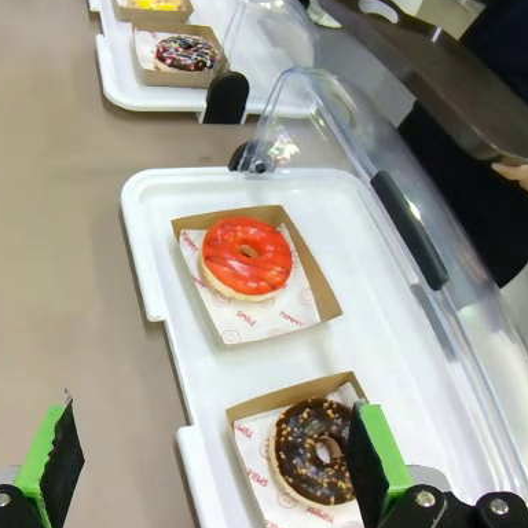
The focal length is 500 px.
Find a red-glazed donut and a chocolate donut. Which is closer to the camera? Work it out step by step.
Red-glazed donut: pixel (246, 253), depth ~ 48.0 cm
Chocolate donut: pixel (310, 424), depth ~ 39.0 cm
Compare the depths: 39.0 < 48.0
Closer to the camera: chocolate donut
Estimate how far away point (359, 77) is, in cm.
248.1
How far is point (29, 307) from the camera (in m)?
0.433
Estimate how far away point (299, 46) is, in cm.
58.9
